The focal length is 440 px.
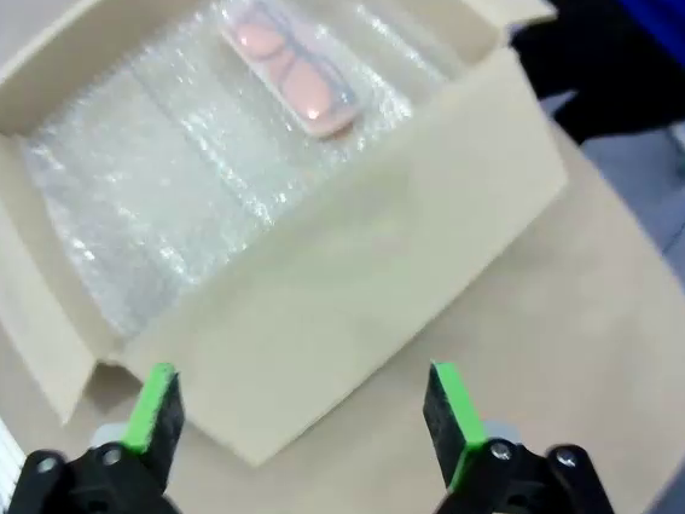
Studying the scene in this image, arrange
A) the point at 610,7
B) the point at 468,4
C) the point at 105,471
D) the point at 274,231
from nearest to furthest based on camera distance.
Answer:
the point at 105,471 → the point at 274,231 → the point at 468,4 → the point at 610,7

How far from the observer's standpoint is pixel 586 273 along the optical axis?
0.356 metres

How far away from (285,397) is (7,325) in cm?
24.4

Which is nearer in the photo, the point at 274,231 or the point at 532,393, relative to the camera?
the point at 274,231

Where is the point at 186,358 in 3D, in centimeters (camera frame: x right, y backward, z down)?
(-9.5, -25.2, 6.2)

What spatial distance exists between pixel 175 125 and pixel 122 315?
16.9cm

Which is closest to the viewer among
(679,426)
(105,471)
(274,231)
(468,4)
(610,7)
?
(105,471)

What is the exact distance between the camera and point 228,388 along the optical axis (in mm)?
268

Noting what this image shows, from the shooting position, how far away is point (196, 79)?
0.360 meters

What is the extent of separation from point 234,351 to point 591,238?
1.054 feet

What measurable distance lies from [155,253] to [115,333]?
8.4 centimetres

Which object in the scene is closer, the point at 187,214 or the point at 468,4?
the point at 468,4

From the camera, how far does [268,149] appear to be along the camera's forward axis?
1.153 ft

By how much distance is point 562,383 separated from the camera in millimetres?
340

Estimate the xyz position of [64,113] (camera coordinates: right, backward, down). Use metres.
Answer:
(-0.260, -0.339, -0.137)

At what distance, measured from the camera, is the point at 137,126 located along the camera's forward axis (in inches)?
13.84

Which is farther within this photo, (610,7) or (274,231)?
(610,7)

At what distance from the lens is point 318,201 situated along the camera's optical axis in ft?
0.848

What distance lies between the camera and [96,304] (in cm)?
27.4

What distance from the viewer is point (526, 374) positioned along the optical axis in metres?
0.341

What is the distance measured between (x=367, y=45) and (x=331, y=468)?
36.5 centimetres

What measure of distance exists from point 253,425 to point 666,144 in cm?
166.0

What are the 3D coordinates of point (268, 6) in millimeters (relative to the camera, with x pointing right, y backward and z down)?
(-66, -354, -230)
